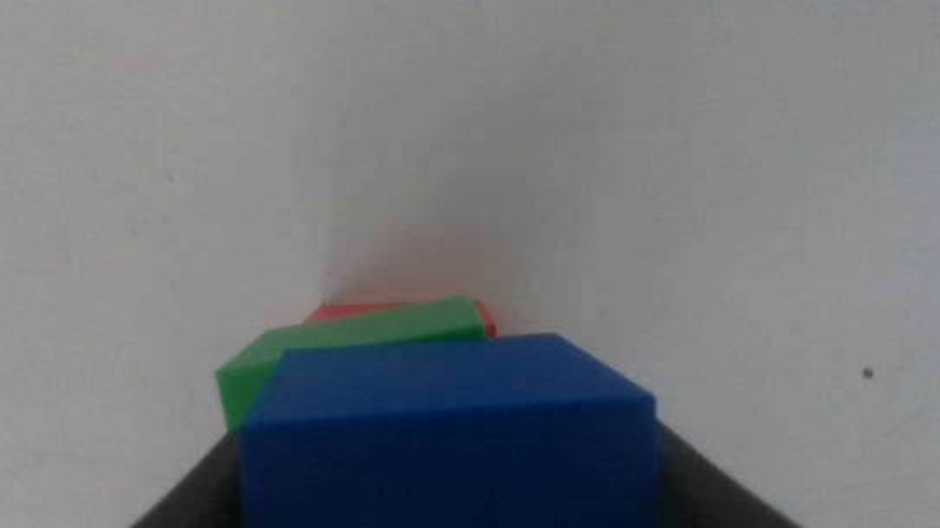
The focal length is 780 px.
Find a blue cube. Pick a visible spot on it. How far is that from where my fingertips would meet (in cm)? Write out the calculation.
Where the fingertips would meet: pixel (462, 477), depth ~ 11.9 cm
Blue cube: pixel (450, 461), depth ~ 9.4 cm
Ahead = object depth - fingertip depth = 9.4 - 11.9 = -2.5 cm
Right of the fingertips ~ -0.2 cm
Down from the fingertips ~ -0.8 cm
Total distance = sqrt(ahead**2 + right**2 + down**2) = sqrt((-2.5)**2 + (-0.2)**2 + (-0.8)**2) = 2.6 cm
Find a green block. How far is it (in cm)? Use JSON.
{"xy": [447, 319], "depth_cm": 17.0}
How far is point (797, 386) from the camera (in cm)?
23.0
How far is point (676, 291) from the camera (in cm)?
22.8
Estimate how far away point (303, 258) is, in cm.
22.7
